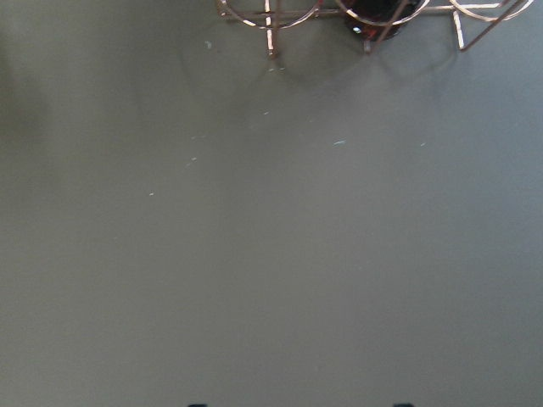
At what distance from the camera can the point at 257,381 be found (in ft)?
1.10

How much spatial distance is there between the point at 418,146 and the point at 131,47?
0.28 metres

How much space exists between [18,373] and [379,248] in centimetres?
32.2

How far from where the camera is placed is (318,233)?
13.88 inches

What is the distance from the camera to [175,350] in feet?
1.09

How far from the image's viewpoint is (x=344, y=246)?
353 millimetres

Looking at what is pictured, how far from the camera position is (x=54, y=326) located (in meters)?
0.33

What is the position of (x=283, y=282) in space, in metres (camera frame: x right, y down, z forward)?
(0.010, 0.067, 0.346)

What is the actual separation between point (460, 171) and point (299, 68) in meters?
0.18

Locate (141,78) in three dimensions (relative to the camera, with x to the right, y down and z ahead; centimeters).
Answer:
(-11.8, -11.5, 35.7)

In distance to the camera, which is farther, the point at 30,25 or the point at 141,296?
the point at 30,25

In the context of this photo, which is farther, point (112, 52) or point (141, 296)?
point (112, 52)

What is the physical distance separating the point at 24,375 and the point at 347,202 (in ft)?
1.01

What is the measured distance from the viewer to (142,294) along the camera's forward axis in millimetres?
333

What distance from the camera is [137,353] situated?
328mm

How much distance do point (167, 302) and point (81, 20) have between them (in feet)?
0.89

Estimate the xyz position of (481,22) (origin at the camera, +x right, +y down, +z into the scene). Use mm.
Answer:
(209, -183, 392)

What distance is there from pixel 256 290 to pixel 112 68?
0.783ft

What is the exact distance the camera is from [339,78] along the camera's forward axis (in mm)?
368

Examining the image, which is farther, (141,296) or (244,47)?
(244,47)

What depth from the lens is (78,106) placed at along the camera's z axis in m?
0.35
